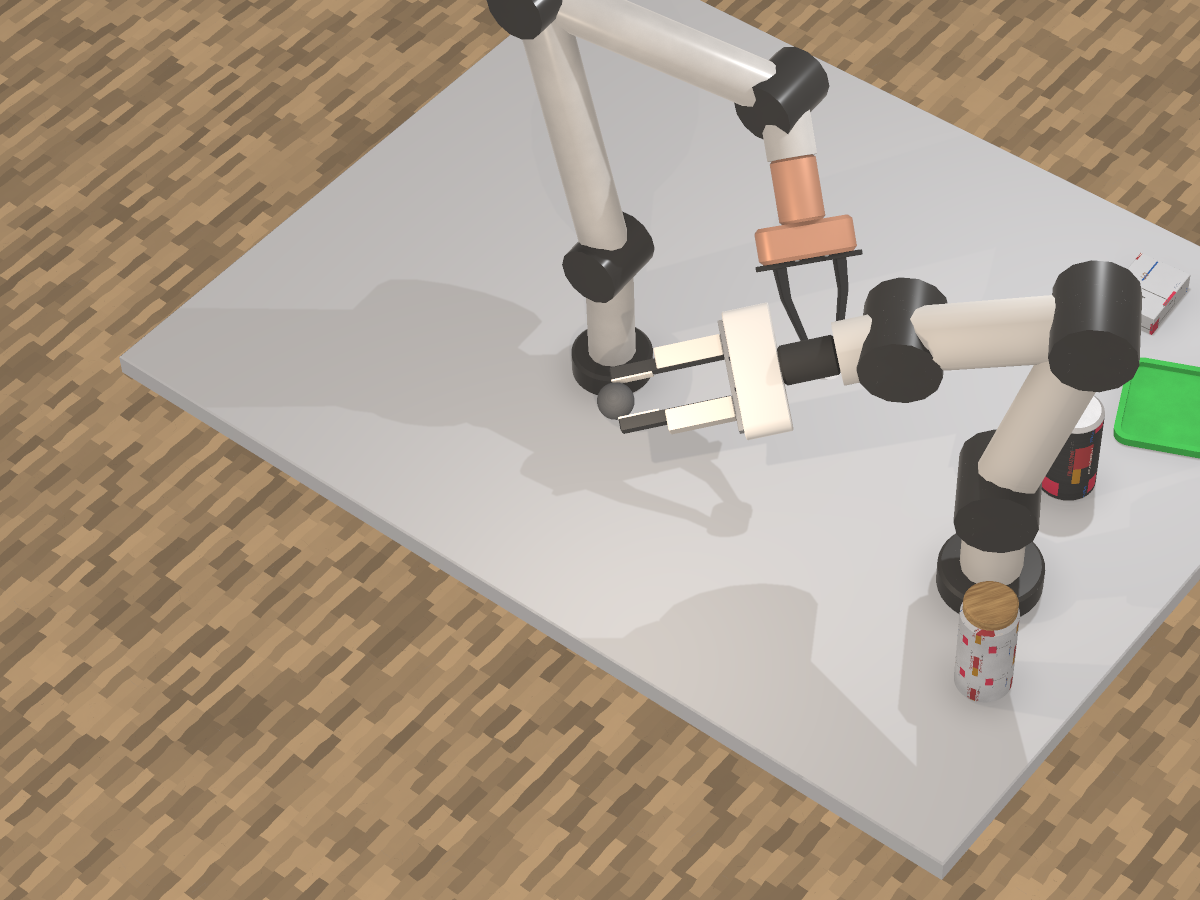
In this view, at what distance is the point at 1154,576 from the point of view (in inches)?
135.30

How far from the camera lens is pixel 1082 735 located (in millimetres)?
4220

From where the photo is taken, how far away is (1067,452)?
3.447 m

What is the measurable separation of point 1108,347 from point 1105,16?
7.367 ft

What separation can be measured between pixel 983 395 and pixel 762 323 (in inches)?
17.43

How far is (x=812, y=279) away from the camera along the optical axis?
12.324 feet

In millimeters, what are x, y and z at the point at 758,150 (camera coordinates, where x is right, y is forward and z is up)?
(198, 3910, 375)

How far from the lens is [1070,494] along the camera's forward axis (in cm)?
349.9

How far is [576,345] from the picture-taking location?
3.647 meters

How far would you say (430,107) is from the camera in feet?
13.060

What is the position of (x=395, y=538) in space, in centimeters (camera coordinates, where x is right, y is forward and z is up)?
(-23.1, 353.4, -10.0)

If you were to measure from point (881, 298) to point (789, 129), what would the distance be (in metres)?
0.235

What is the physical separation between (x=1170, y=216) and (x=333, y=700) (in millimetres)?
1557

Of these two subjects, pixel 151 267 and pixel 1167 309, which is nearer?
pixel 1167 309

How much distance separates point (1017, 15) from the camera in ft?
17.077

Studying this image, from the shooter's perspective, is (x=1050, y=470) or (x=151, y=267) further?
(x=151, y=267)

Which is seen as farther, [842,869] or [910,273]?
[842,869]
